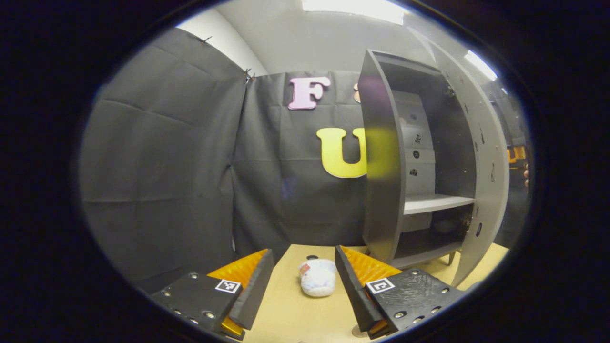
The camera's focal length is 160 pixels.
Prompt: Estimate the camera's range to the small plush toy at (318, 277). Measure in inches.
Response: about 14.9 in

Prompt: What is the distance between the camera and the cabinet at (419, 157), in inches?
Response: about 23.8 in

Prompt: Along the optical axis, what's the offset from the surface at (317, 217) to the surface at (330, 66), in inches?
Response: about 50.6 in

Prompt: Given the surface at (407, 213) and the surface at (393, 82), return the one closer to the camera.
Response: the surface at (407, 213)

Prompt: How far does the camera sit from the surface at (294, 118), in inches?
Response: about 37.1 in

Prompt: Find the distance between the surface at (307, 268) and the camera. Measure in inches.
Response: about 16.9 in

